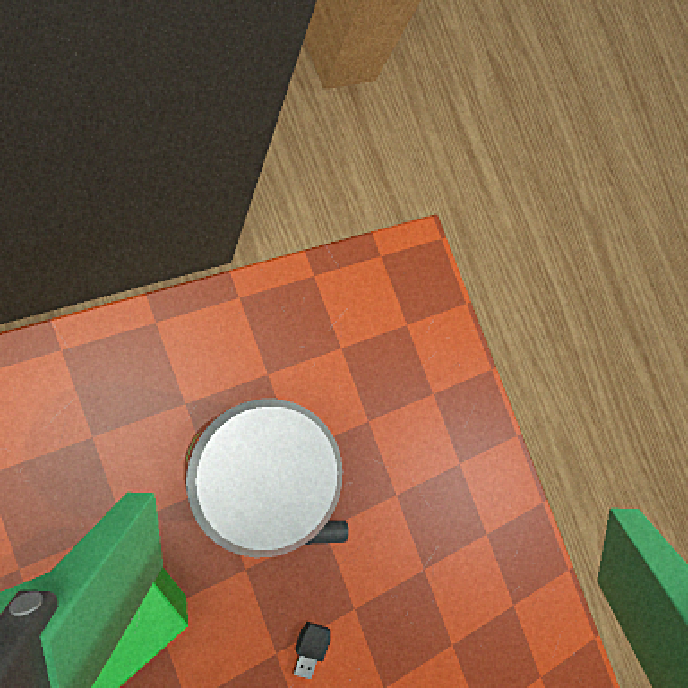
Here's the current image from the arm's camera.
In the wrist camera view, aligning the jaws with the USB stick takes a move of two inches left and eight inches down.
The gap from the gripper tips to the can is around five inches.
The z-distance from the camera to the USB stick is thirteen inches.
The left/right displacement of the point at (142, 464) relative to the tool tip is six inches left.
